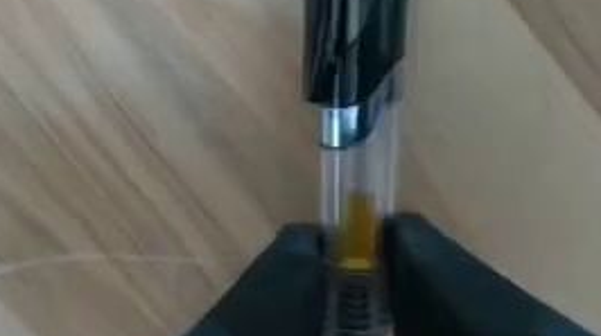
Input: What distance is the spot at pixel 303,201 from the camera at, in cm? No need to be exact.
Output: I'd say 11 cm.
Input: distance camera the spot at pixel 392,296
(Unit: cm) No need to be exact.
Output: About 10 cm from the camera.
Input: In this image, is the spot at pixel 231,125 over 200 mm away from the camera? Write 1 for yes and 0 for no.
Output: 0
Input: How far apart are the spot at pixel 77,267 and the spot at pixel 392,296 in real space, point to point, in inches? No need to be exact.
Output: That's roughly 2 in.
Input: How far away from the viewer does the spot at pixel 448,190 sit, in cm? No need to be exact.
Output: 11 cm or so.
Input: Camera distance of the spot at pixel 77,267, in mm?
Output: I'd estimate 112 mm.
